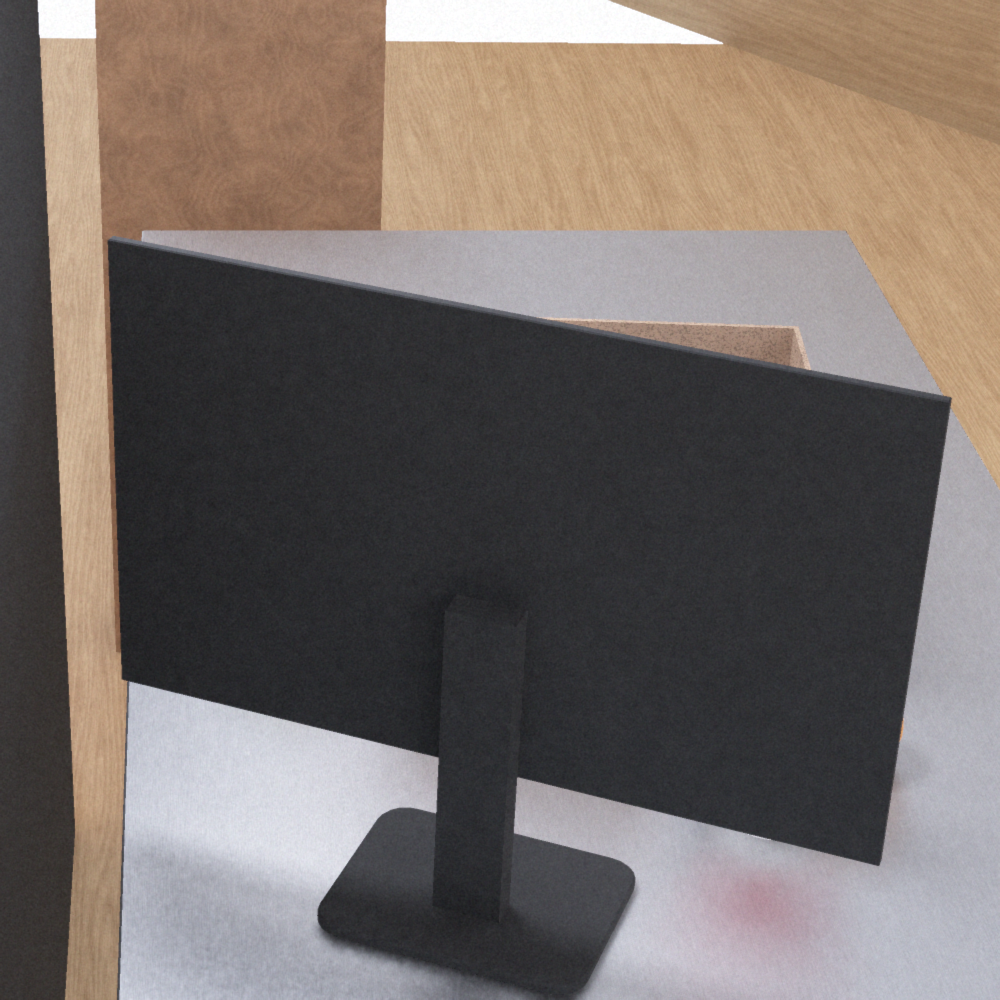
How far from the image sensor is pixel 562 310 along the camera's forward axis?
293.0 centimetres

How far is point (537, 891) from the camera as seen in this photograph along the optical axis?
1949mm

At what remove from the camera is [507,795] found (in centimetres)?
185.6

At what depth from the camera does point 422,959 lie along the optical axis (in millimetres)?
1882

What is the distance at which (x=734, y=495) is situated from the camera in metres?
1.702

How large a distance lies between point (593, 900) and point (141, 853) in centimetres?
36.4

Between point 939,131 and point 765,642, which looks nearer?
point 765,642

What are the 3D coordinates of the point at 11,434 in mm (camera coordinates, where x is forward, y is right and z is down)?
(2416, -477, -64)

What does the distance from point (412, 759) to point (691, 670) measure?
0.410m

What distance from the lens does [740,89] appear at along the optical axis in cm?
639.5

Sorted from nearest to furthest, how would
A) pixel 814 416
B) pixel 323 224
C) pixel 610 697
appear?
pixel 814 416 < pixel 610 697 < pixel 323 224

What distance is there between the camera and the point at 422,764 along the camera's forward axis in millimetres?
2109

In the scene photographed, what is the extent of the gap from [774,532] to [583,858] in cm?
40.8

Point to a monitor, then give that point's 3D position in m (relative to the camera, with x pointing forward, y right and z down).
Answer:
[517, 578], at (1.794, 0.013, 0.057)

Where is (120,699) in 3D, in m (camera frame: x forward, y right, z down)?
(3.819, -0.586, 0.308)

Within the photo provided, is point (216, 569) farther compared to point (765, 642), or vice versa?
point (216, 569)

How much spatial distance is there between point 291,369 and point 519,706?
0.302 meters

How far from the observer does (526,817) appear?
205.0 cm
